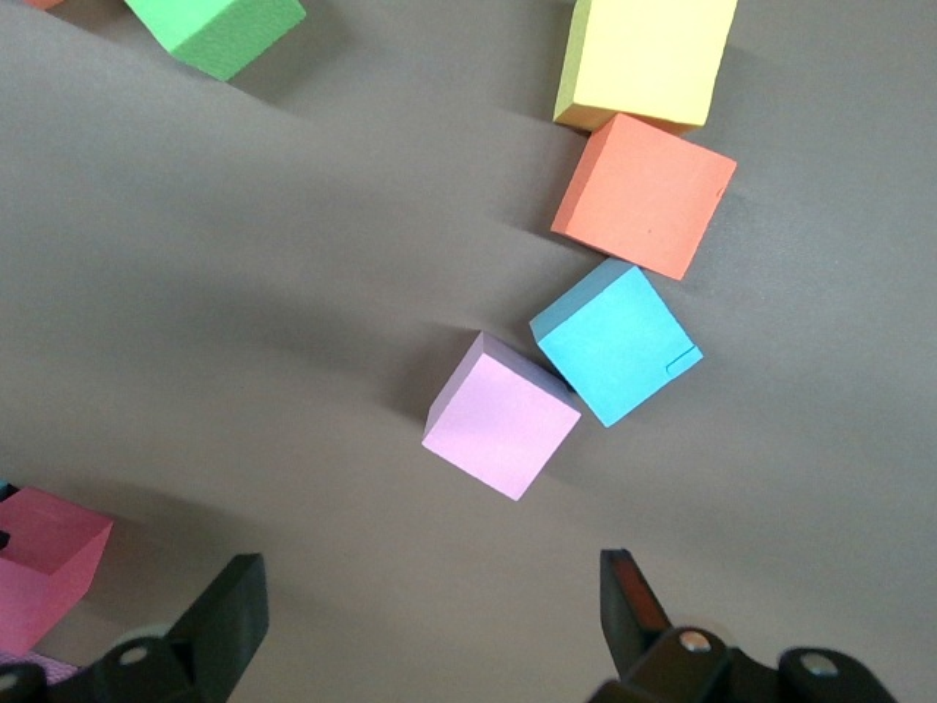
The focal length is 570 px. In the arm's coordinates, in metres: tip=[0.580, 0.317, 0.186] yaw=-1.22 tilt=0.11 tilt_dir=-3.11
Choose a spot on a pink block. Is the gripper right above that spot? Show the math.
Pink block: pixel (502, 413)
Where the gripper would land: (456, 415)
Offset right in the image ≈ 0.023 m
Offset up in the image ≈ 0.000 m
Image right, in the arm's axes = (cos(yaw), sin(yaw)) = (cos(-1.22), sin(-1.22)) = (0.344, -0.939)
Image up, in the arm's axes = (-sin(yaw), cos(yaw)) = (0.939, 0.344)
Move = offset right × image right + offset up × image up = 0.023 × (0.344, -0.939) + 0.000 × (0.939, 0.344) = (0.008, -0.022) m
Goal = tip + move = (0.580, 0.317) + (0.008, -0.022) = (0.588, 0.295) m
Distance to move = √(0.008² + (-0.022)²) = 0.023 m
Lined up (within 0.02 m)? 0.023 ≥ 0.02, so no
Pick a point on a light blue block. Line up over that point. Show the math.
Light blue block: pixel (609, 336)
Where the gripper would land: (456, 415)
Offset right in the image ≈ 0.076 m
Offset up in the image ≈ 0.040 m
Image right, in the arm's axes = (cos(yaw), sin(yaw)) = (cos(-1.22), sin(-1.22)) = (0.344, -0.939)
Image up, in the arm's axes = (-sin(yaw), cos(yaw)) = (0.939, 0.344)
Move = offset right × image right + offset up × image up = 0.076 × (0.344, -0.939) + 0.040 × (0.939, 0.344) = (0.064, -0.058) m
Goal = tip + move = (0.580, 0.317) + (0.064, -0.058) = (0.644, 0.259) m
Distance to move = √(0.064² + (-0.058)²) = 0.086 m
Lined up before moving (within 0.02 m)? 0.086 ≥ 0.02, so no
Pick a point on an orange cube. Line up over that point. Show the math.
Orange cube: pixel (646, 191)
Where the gripper would land: (456, 415)
Offset right in the image ≈ 0.090 m
Offset up in the image ≈ 0.110 m
Image right, in the arm's axes = (cos(yaw), sin(yaw)) = (cos(-1.22), sin(-1.22)) = (0.344, -0.939)
Image up, in the arm's axes = (-sin(yaw), cos(yaw)) = (0.939, 0.344)
Move = offset right × image right + offset up × image up = 0.090 × (0.344, -0.939) + 0.110 × (0.939, 0.344) = (0.134, -0.047) m
Goal = tip + move = (0.580, 0.317) + (0.134, -0.047) = (0.714, 0.270) m
Distance to move = √(0.134² + (-0.047)²) = 0.142 m
Lined up before moving (within 0.02 m)? 0.142 ≥ 0.02, so no
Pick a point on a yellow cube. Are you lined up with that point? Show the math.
Yellow cube: pixel (641, 57)
Where the gripper would land: (456, 415)
Offset right in the image ≈ 0.085 m
Offset up in the image ≈ 0.167 m
Image right, in the arm's axes = (cos(yaw), sin(yaw)) = (cos(-1.22), sin(-1.22)) = (0.344, -0.939)
Image up, in the arm's axes = (-sin(yaw), cos(yaw)) = (0.939, 0.344)
Move = offset right × image right + offset up × image up = 0.085 × (0.344, -0.939) + 0.167 × (0.939, 0.344) = (0.186, -0.022) m
Goal = tip + move = (0.580, 0.317) + (0.186, -0.022) = (0.766, 0.295) m
Distance to move = √(0.186² + (-0.022)²) = 0.187 m
Lined up (within 0.02 m)? 0.187 ≥ 0.02, so no
